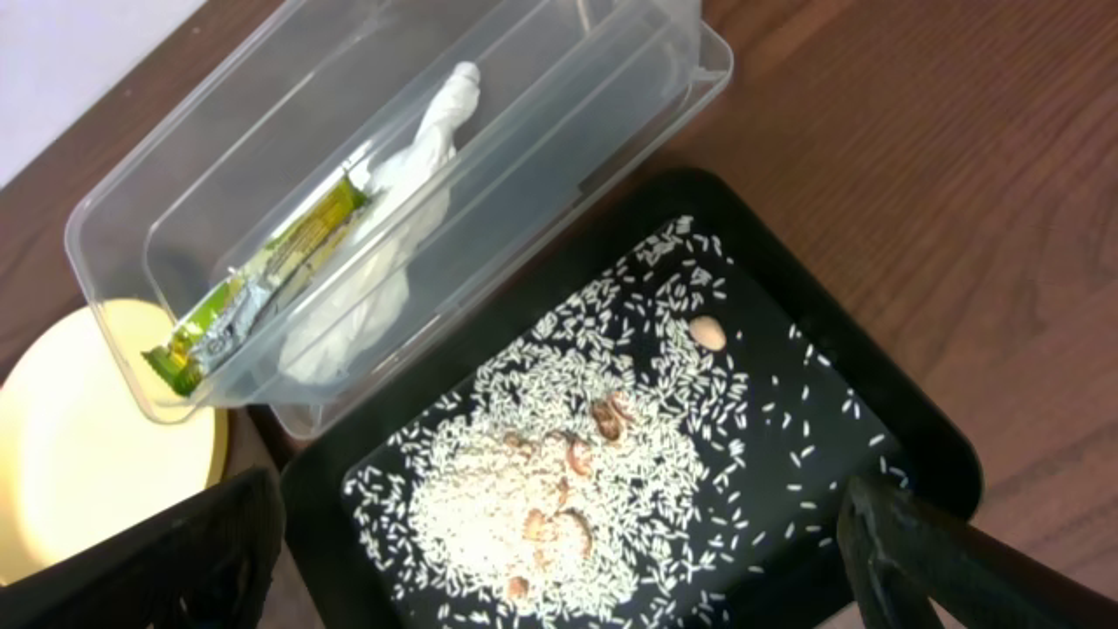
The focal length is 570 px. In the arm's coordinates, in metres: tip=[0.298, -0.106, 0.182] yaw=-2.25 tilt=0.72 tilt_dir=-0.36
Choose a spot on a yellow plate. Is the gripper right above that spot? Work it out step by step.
Yellow plate: at (98, 465)
Going straight down, the gripper lands at: (661, 477)
Error right in the image ≈ -0.352 m
Error up in the image ≈ 0.002 m
Image right, in the arm's axes = (cos(yaw), sin(yaw)) = (cos(-2.25), sin(-2.25)) = (-0.628, -0.778)
Image up, in the arm's axes = (-sin(yaw), cos(yaw)) = (0.778, -0.628)
Move = error right × image right + error up × image up = -0.352 × (-0.628, -0.778) + 0.002 × (0.778, -0.628) = (0.223, 0.273) m
Goal = tip + move = (0.298, -0.106) + (0.223, 0.273) = (0.521, 0.167) m
Length of the move = √(0.223² + 0.273²) = 0.353 m
Lined up (within 0.02 m)? 0.353 ≥ 0.02, so no
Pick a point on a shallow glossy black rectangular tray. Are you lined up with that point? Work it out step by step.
Shallow glossy black rectangular tray: at (790, 596)
Going straight down, the gripper lands at: (661, 477)
Error right in the image ≈ 0.054 m
Error up in the image ≈ -0.049 m
Image right, in the arm's axes = (cos(yaw), sin(yaw)) = (cos(-2.25), sin(-2.25)) = (-0.628, -0.778)
Image up, in the arm's axes = (-sin(yaw), cos(yaw)) = (0.778, -0.628)
Move = error right × image right + error up × image up = 0.054 × (-0.628, -0.778) + (-0.049) × (0.778, -0.628) = (-0.072, -0.011) m
Goal = tip + move = (0.298, -0.106) + (-0.072, -0.011) = (0.226, -0.117) m
Length of the move = √((-0.072)² + (-0.011)²) = 0.073 m
Lined up (within 0.02 m)? 0.073 ≥ 0.02, so no
